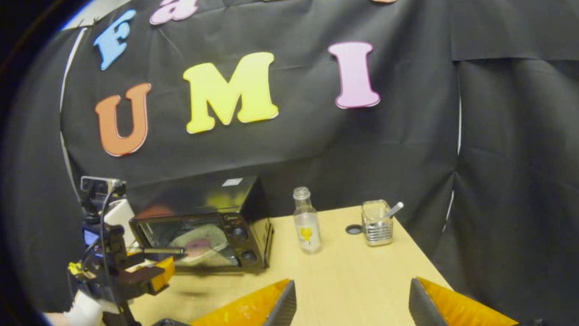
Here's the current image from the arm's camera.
the depth at the spot at pixel 374,98? (in centimeters) -> 79.2
how far between the spot at pixel 385,58 and the spot at pixel 215,246
(in centimeters) -> 88.8
Is the spot at pixel 213,229 set back farther from the camera than the spot at pixel 232,96? -> No
i need the depth for the spot at pixel 385,58
(in centimeters) -> 75.1
Where along the depth axis is the spot at pixel 215,246, counting from the camera? (in centimeters) -> 55.3
